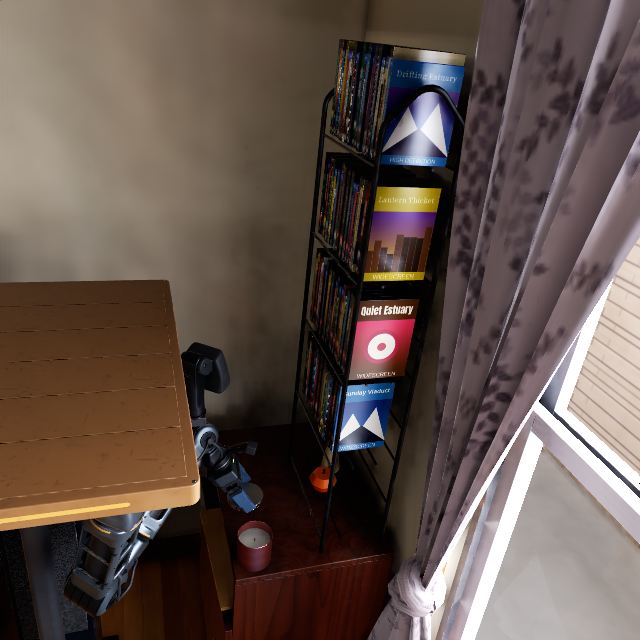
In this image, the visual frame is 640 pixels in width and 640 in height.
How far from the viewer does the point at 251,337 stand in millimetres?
1911

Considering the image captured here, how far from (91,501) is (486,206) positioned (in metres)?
0.656

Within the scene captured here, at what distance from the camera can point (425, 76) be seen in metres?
0.964

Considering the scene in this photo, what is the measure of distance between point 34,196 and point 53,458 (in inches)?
43.33

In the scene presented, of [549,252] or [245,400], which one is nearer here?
[549,252]

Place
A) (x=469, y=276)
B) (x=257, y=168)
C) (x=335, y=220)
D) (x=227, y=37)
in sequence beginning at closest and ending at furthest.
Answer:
1. (x=469, y=276)
2. (x=335, y=220)
3. (x=227, y=37)
4. (x=257, y=168)

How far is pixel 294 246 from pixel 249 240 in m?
0.146

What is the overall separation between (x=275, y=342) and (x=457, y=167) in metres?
1.056

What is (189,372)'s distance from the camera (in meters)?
1.130

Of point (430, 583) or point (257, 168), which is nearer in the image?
point (430, 583)

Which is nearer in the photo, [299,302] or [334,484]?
[334,484]

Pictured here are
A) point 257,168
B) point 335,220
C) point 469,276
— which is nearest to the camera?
point 469,276

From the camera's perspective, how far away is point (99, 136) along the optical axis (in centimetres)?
149.9

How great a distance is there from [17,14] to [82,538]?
1182 mm

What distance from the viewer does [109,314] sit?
96.6 cm

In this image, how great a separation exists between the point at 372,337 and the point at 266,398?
3.087 ft

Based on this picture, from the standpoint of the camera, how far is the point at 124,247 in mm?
1651

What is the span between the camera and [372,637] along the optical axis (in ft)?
4.293

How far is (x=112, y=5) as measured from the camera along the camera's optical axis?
1375 millimetres

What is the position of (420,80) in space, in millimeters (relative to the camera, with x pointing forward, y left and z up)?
(964, -170, 405)

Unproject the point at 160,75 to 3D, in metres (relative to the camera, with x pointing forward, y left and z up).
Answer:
(1.474, 0.413, 0.633)

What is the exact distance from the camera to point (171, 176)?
1.598m

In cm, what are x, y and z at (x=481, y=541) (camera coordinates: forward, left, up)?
(121.0, -34.3, -47.0)
